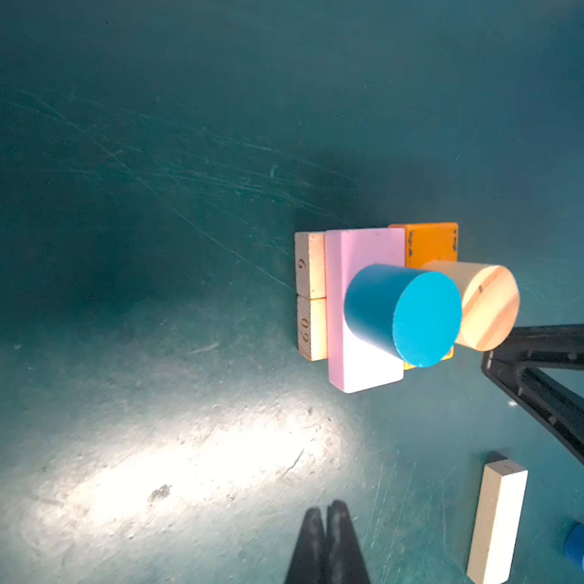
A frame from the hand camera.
Query: What does the teal cylinder at 401,304 measure lengthwise (inches)?
Result: 1.6 inches
Query: What's the depth of the teal cylinder at 401,304 in this frame (inches)?
Result: 4.8 inches
Query: the teal cylinder at 401,304 how wide
Give it in inches.
Result: 1.1 inches
Query: how far is the pale pink bar at 363,368 from the tan cylinder at 488,290 in real life
Give it in inches.
Result: 2.2 inches
